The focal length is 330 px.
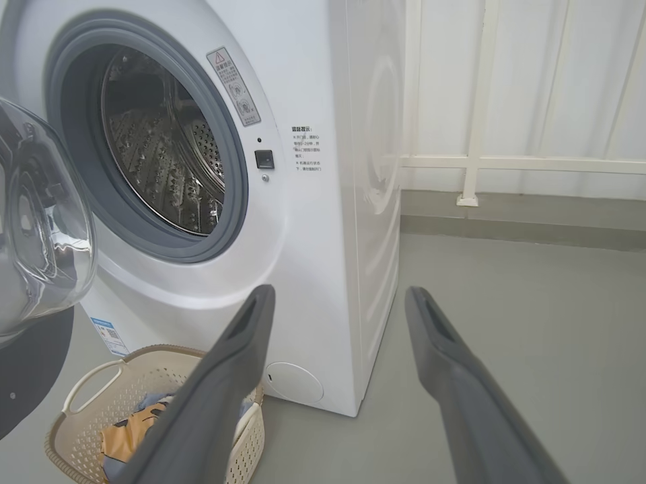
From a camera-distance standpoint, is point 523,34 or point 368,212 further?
point 523,34

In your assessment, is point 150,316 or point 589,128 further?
point 589,128

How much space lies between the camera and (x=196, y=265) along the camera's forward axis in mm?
539

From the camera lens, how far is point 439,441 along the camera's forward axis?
0.530 m

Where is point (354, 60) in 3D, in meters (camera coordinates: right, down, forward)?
(0.032, -0.191, 0.362)

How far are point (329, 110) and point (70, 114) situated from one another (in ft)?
1.383

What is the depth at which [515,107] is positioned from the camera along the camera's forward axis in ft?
3.581

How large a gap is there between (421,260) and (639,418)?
2.081 ft

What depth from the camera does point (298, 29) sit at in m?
0.312

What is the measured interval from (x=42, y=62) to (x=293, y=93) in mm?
384

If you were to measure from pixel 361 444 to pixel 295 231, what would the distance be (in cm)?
39.3

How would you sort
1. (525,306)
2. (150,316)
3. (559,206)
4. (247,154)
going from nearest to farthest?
(247,154) → (150,316) → (525,306) → (559,206)

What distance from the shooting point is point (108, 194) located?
572 millimetres

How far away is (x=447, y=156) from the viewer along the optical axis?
1.198 metres

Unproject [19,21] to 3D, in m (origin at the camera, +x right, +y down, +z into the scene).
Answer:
(-0.396, -0.289, 0.436)

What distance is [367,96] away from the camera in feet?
1.401

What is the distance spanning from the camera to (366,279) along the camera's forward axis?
0.528m

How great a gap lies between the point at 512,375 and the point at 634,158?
0.881 m

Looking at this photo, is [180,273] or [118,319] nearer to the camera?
[180,273]

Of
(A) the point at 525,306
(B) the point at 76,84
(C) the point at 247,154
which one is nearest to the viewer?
(C) the point at 247,154

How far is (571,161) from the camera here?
1053mm

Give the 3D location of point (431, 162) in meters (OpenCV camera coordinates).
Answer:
(0.389, -0.289, 1.222)

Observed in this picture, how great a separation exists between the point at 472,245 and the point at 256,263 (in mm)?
860
